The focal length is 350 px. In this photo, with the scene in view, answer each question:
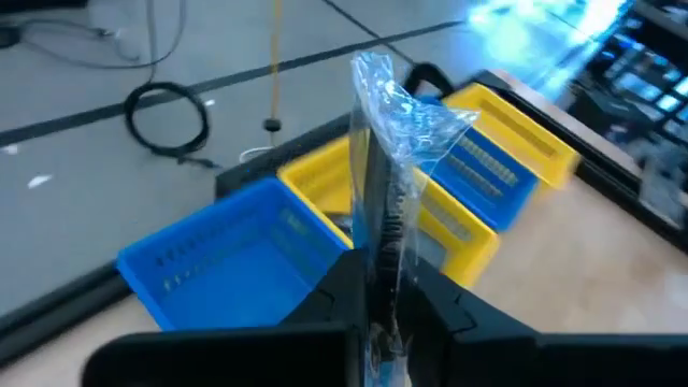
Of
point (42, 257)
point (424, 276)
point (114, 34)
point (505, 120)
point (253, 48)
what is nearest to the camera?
point (424, 276)

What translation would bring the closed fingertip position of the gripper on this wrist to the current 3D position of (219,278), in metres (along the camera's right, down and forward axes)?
(-0.098, 0.037, 0.132)

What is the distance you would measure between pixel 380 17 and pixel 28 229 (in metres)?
2.22

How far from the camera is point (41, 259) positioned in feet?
2.99

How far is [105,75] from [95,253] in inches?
31.79

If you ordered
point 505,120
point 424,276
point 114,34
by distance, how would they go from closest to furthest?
1. point 424,276
2. point 505,120
3. point 114,34

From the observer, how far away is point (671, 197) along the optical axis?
464 millimetres

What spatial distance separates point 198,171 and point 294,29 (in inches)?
49.63

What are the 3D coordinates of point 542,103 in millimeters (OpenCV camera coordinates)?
(308, -149, 545)

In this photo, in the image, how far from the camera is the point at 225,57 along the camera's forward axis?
167.4 cm

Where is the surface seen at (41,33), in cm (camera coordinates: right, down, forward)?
(-125.7, -67.6, 142.0)

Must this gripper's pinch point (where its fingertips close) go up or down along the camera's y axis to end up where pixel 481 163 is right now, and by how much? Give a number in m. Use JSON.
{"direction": "up", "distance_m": 0.056}

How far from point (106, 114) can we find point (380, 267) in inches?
59.53

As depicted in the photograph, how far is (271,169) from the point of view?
12.38 inches

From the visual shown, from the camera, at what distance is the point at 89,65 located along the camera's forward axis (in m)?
1.39

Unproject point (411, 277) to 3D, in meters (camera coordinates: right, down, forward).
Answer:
(0.015, 0.019, 0.081)

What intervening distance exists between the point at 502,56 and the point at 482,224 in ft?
8.64

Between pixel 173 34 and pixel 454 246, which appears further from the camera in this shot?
pixel 173 34

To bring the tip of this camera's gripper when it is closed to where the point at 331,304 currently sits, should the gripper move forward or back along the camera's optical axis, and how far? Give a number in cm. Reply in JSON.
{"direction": "back", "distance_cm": 4.1}

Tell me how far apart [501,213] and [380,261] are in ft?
0.94

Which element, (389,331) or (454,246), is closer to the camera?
(389,331)

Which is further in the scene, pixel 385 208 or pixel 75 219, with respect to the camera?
pixel 75 219

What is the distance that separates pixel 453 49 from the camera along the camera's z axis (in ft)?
7.63

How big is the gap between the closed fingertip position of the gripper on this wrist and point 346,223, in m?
0.17

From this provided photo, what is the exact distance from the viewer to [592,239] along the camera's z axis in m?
0.40

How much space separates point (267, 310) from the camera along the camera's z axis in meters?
0.24

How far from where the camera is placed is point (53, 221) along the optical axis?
38.68 inches
